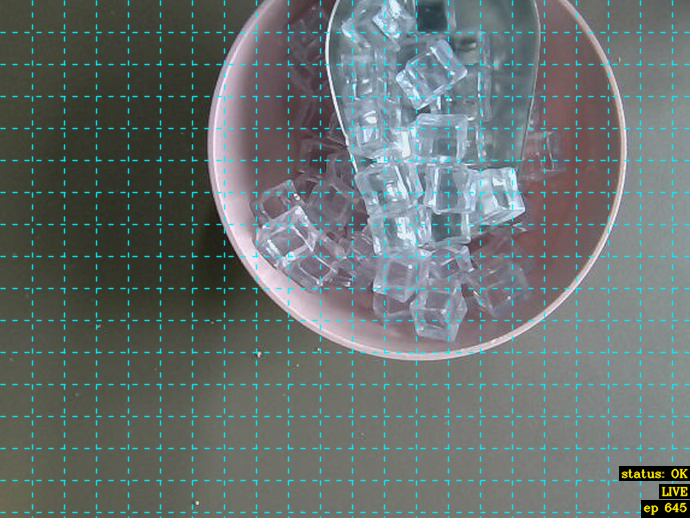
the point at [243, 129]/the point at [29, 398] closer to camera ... the point at [243, 129]
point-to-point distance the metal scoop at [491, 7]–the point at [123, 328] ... 0.275 m
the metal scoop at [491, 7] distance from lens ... 0.265 m
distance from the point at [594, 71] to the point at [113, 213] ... 0.281 m
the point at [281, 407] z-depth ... 0.355 m
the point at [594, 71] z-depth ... 0.273 m
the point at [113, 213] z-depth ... 0.341 m
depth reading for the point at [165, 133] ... 0.342 m
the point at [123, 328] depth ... 0.344 m
